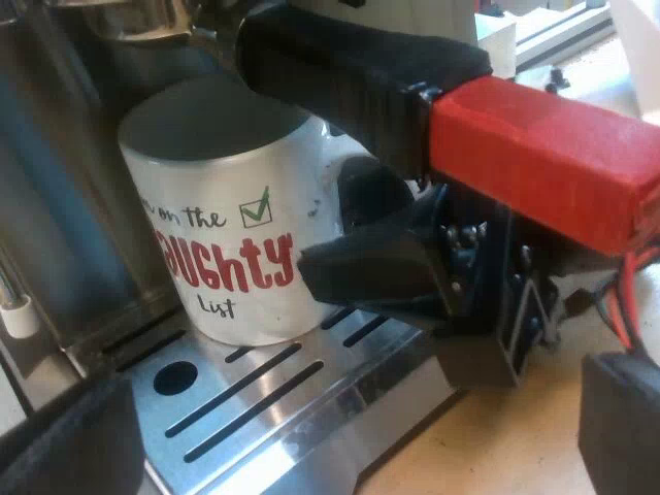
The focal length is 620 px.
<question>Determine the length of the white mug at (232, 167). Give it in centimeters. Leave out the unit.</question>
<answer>11.3</answer>
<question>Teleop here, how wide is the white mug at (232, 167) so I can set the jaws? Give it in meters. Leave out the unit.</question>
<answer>0.076</answer>
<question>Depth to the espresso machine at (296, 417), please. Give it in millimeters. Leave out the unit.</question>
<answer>243</answer>
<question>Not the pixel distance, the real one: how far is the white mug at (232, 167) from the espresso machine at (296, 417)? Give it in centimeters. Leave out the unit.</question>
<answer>9.9</answer>
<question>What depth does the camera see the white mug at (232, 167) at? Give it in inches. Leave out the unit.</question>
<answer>8.5</answer>
